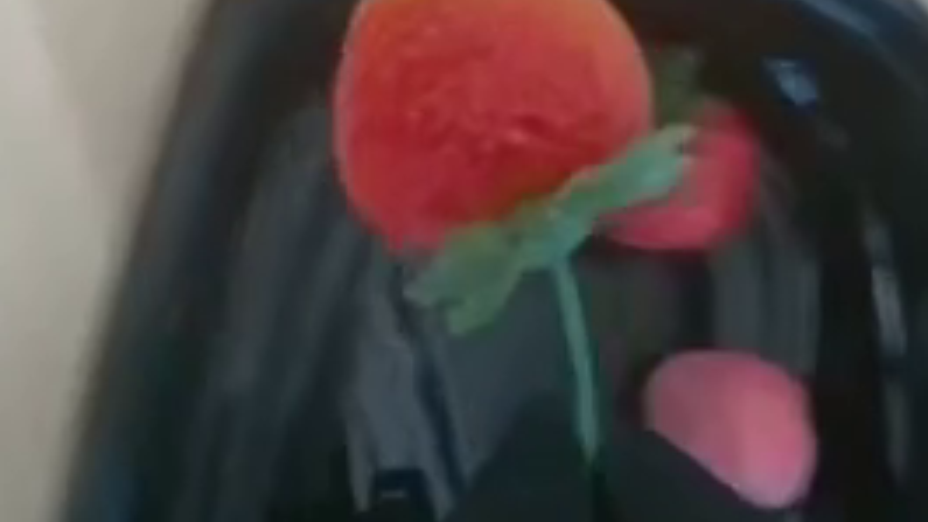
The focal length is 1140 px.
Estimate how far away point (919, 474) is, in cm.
20.5
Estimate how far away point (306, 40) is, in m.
0.172
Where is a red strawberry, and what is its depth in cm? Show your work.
Position in the image: (705, 215)
Edges: (653, 251), (752, 133)
Apparent span = √((752 - 653)² + (251 - 133)²) = 154 px
Actual span ≈ 2.9 cm
Distance from the camera = focal length × actual span / apparent span = 1140 × 2.9 / 154 = 21.5 cm
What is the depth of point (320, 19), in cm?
17.2
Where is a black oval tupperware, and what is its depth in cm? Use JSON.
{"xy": [299, 415], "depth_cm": 18.5}
